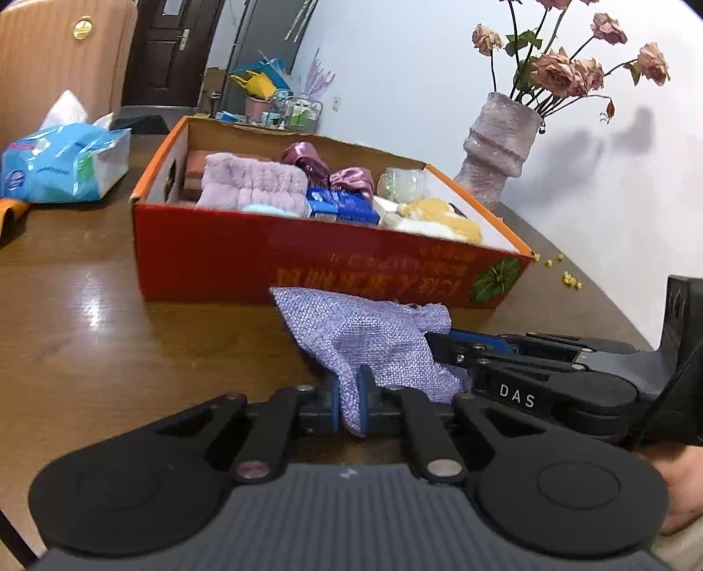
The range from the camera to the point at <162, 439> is 62 millimetres.
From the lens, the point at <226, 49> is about 3186 millimetres away.
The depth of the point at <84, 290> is 165 millimetres.
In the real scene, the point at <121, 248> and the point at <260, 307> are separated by 124 millimetres, point to point.
